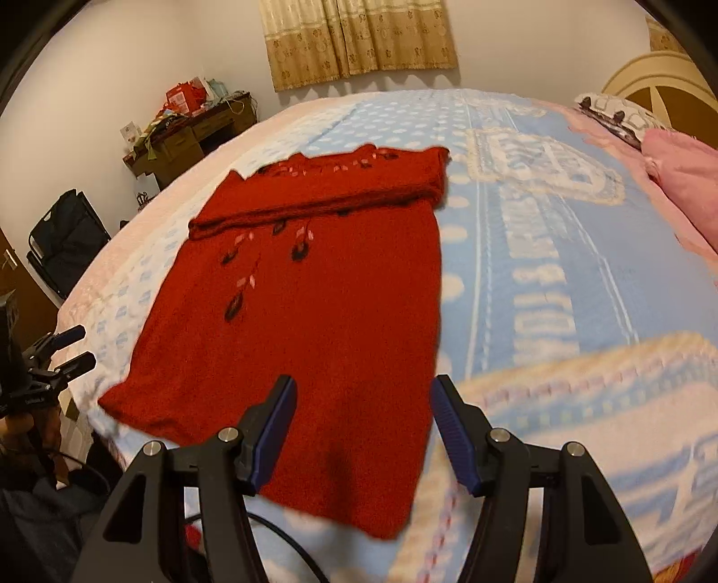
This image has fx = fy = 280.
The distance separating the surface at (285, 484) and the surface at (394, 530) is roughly 0.072 m.
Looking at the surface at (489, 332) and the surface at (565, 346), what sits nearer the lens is the surface at (565, 346).
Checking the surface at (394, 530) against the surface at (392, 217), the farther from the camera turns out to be the surface at (392, 217).
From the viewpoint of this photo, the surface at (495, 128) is 0.467 m away.
